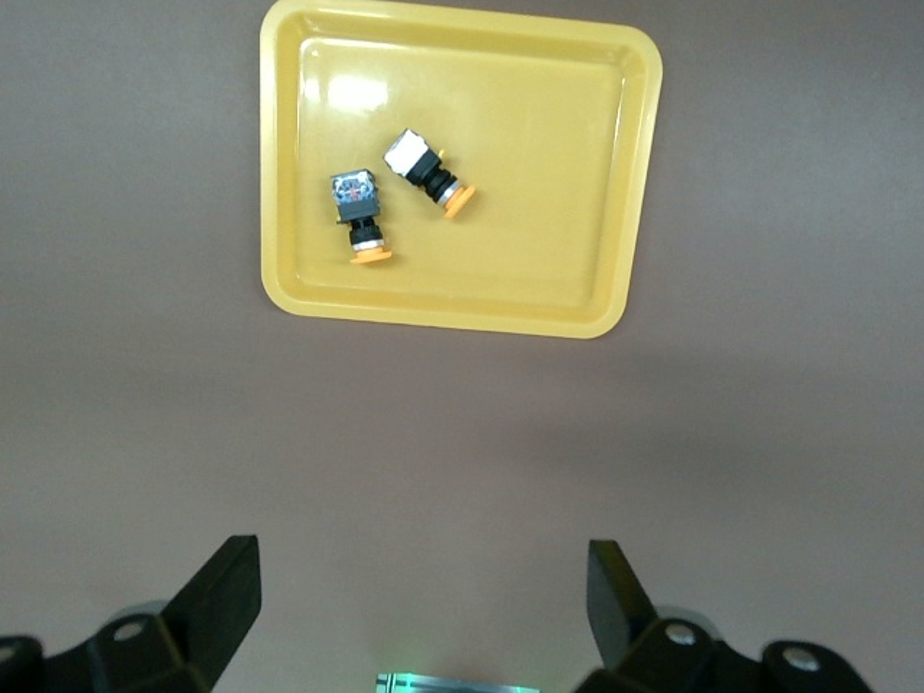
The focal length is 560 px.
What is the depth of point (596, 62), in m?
0.483
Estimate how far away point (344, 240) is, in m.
0.525
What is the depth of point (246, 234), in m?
0.523
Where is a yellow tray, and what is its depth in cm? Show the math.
Location: (537, 104)
Edges: (262, 151), (644, 183)
Span in pixels = √((644 − 262)² + (183 − 151)²) = 383 px
Physical span ≈ 33.5 cm
Distance from the camera = focal length × physical span ÷ span in pixels = 560 × 33.5 ÷ 383 = 49.0 cm
